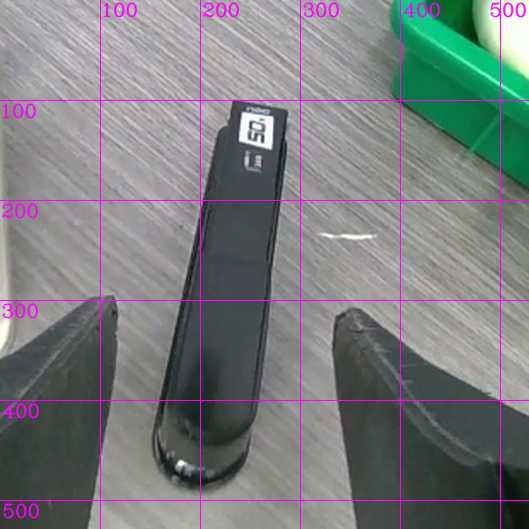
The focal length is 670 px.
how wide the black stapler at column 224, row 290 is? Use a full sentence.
Side to side, the width of the black stapler at column 224, row 290 is about 2.8 centimetres.
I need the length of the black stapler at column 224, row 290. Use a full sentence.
The real-world length of the black stapler at column 224, row 290 comes to approximately 14.9 centimetres.
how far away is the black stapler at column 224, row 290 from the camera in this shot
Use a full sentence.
The estimated depth of the black stapler at column 224, row 290 from the camera is 21.4 centimetres.
